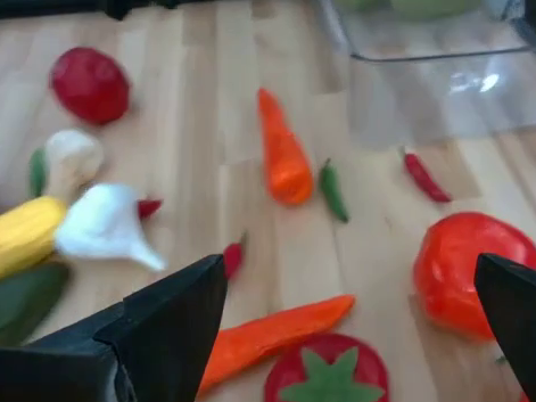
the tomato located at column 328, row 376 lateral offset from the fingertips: 0.5 cm left.
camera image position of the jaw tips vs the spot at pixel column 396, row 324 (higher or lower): Higher.
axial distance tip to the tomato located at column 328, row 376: 4.1 cm.
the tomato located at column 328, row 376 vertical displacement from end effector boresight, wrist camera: 8.0 cm down.
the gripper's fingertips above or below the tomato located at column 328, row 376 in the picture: Above.
